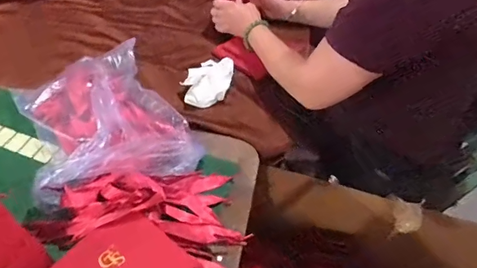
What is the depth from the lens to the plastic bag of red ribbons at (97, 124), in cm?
69.5
